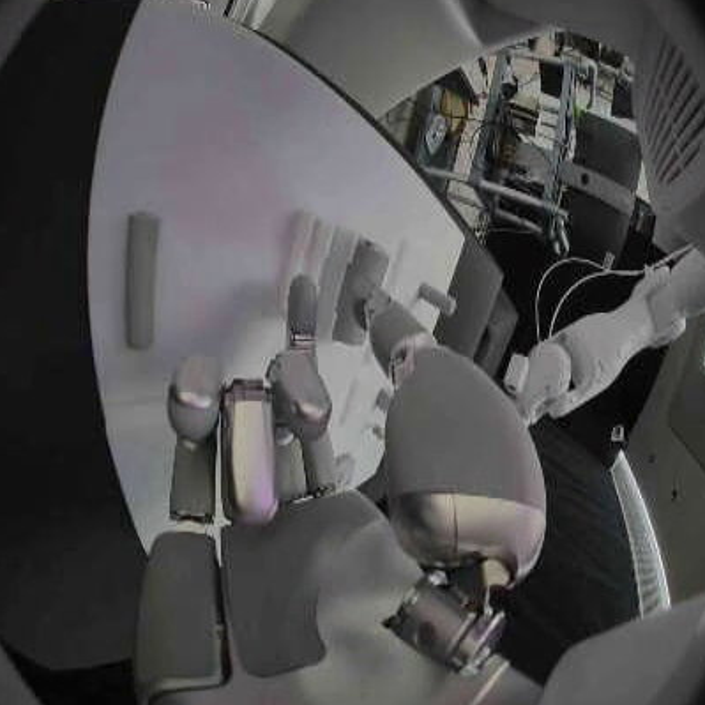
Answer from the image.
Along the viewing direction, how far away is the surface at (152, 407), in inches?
~4.4 inches
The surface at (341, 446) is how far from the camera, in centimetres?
~29.4 centimetres
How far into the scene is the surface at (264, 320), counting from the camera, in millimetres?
~148 millimetres
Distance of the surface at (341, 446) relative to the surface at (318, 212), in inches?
~8.9 inches
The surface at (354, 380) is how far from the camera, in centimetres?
~25.2 centimetres
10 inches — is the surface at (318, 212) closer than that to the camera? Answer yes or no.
Yes
